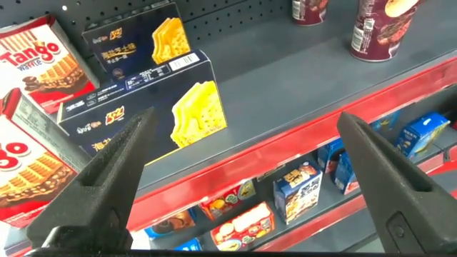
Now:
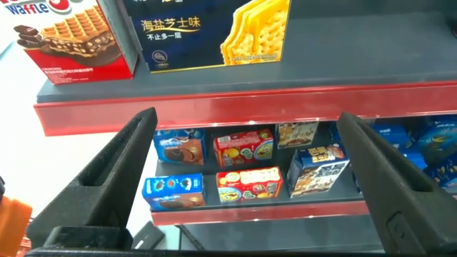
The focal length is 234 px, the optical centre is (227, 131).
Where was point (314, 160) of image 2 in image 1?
[292, 186]
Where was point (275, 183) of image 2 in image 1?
[267, 219]
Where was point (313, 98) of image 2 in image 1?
[266, 150]
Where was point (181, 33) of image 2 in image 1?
hidden
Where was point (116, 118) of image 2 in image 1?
hidden
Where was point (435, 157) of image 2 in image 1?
[389, 138]
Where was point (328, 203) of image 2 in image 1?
[321, 215]
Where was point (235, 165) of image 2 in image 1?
[225, 213]
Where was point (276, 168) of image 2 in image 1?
[263, 204]
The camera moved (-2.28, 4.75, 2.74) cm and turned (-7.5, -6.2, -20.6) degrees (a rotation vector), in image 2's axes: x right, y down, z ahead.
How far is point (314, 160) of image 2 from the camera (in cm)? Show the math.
Same point in image 1: (292, 186)
Lens distortion: small
Corrected for the turn = (292, 186) rotated by (7.5, 6.2, 20.6) degrees = (299, 180)
Disparity in y = 180 - 160 = 20 px
Pixels from centre = 180 - 131 = 49 px
Depth = (focal length * move down - pixels from centre * move ahead) / disparity = (234 * 4.75 - 49 * 2.74) / 20 = (1111.5 - 134.26) / 20 = 977.24 / 20 = 48.9 cm
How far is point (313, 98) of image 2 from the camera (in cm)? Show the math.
Same point in image 1: (266, 150)
Lens distortion: small
Corrected for the turn = (266, 150) rotated by (7.5, 6.2, 20.6) degrees = (288, 137)
Disparity in y = 137 - 98 = 39 px
Pixels from centre = 137 - 131 = 6 px
Depth = (focal length * move down - pixels from centre * move ahead) / disparity = (234 * 4.75 - 6 * 2.74) / 39 = (1111.5 - 16.44) / 39 = 1095.06 / 39 = 28.1 cm
